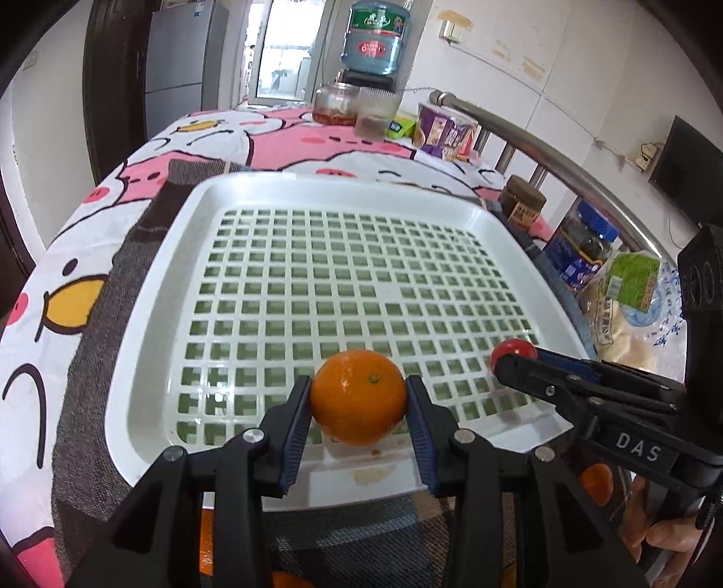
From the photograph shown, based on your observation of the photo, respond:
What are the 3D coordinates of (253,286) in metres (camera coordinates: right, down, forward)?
(-0.069, -0.017, 0.176)

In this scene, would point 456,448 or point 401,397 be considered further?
point 401,397

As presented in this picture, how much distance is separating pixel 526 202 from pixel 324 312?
0.365m

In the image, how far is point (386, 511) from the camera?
11.5 centimetres

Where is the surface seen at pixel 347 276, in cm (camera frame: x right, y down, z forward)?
(-0.7, -2.6, 20.1)

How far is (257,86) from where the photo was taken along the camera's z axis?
2104 mm

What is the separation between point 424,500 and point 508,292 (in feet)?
0.648

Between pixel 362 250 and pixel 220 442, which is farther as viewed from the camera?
pixel 362 250

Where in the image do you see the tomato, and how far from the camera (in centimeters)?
[513, 348], 14.6 centimeters

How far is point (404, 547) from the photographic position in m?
0.103

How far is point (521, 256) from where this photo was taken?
245 mm

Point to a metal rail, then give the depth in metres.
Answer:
(565, 162), 0.408 metres

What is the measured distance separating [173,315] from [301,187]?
0.165 m

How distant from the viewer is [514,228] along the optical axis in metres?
0.342

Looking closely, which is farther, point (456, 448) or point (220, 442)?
point (220, 442)

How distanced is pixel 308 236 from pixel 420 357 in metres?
0.131

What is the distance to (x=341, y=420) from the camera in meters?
0.097

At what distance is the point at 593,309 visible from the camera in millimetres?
240

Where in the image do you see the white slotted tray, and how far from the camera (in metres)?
(271,190), 0.234 metres

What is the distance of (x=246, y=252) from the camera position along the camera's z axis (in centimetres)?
19.4
